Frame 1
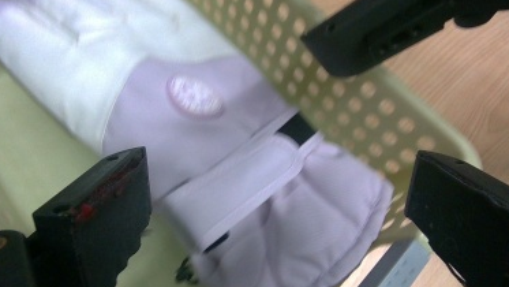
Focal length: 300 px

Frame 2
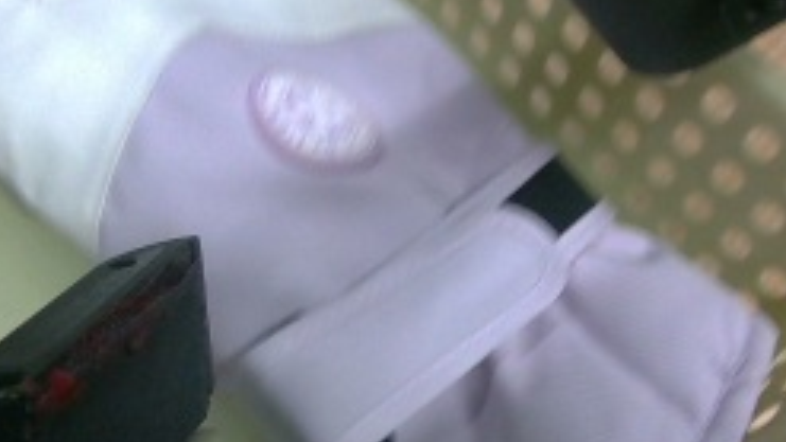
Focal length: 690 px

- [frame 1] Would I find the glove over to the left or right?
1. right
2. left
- 2
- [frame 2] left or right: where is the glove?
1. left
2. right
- 1
